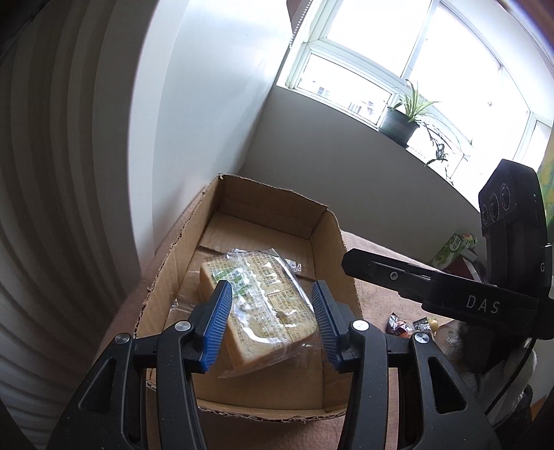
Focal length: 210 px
Which is nearest the camera out of the potted plant at (401,121) and the open cardboard box at (332,242)? Answer: Going with the open cardboard box.
From the camera, how far is the green carton at (454,249)? Measure in millimetres. Answer: I'd say 822 millimetres.
Need to know how much deeper pixel (413,111) is than pixel (201,98). Measure in millimetres. Answer: The gap is 394 millimetres.
200 millimetres — is pixel (137,126) closer than that to the camera? True or false? Answer: True
